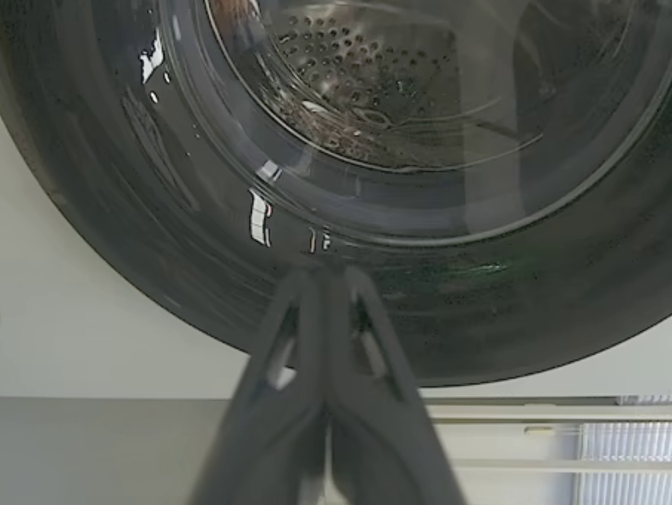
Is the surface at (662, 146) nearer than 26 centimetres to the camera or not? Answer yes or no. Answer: No
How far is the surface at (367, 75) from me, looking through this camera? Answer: Around 43.3 centimetres
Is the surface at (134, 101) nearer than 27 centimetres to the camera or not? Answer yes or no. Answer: No
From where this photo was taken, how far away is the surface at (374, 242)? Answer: Around 46.4 centimetres
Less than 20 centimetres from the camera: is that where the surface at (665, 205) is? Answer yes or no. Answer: No
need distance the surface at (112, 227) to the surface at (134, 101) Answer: Around 8.1 centimetres
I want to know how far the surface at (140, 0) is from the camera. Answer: Around 38.6 centimetres
